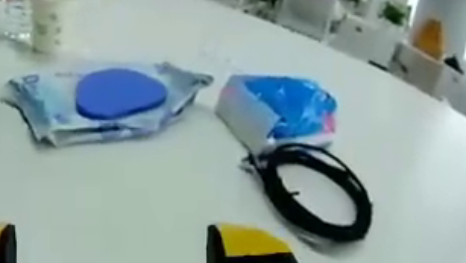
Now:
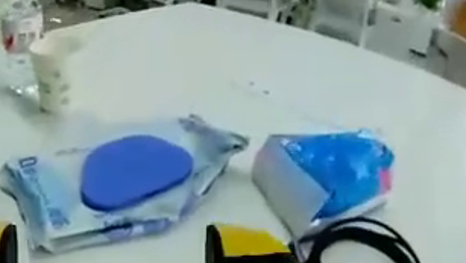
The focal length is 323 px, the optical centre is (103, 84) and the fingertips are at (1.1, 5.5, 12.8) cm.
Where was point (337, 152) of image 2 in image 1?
[286, 86]
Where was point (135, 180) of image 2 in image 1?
[121, 99]
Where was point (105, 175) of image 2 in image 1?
[96, 93]
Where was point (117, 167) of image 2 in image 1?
[106, 89]
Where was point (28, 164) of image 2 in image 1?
[31, 81]
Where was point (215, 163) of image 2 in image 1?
[185, 92]
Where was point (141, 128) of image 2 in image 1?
[125, 65]
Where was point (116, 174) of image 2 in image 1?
[105, 93]
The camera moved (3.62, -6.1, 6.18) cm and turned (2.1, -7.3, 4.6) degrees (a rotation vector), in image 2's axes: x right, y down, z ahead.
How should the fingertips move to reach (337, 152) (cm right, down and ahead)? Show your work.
In image 1: (286, 86)
Lens distortion: too large to triangulate
Estimated depth ≈ 22.1 cm
Right of the camera ≈ 20.4 cm
Down from the camera ≈ 5.9 cm
Offset = (right, down, depth) − fingertips = (20.4, 5.9, 22.1) − (1.1, 5.5, 12.8) = (19.3, 0.4, 9.3) cm
Between the fingers? no
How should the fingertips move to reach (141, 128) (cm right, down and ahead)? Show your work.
In image 1: (125, 65)
Lens distortion: small
With the camera's turn undone = (125, 65) rotated by (-2.1, 7.3, -4.6) degrees = (166, 73)
Shift in y = 73 − 128 = -55 px
Pixels from centre = 73 − 84 = -11 px
Depth = (focal length × move down − pixels from centre × move ahead) ÷ shift = (323 × (-6.1) − (-11) × 6.18) ÷ (-55) = (-1970.3 − (-67.98)) ÷ (-55) = -1902.32 ÷ (-55) = 34.6 cm
Right of the camera ≈ 4.2 cm
Down from the camera ≈ 4.8 cm
Offset = (right, down, depth) − fingertips = (4.2, 4.8, 34.6) − (1.1, 5.5, 12.8) = (3.1, -0.7, 21.8) cm
Between the fingers? no
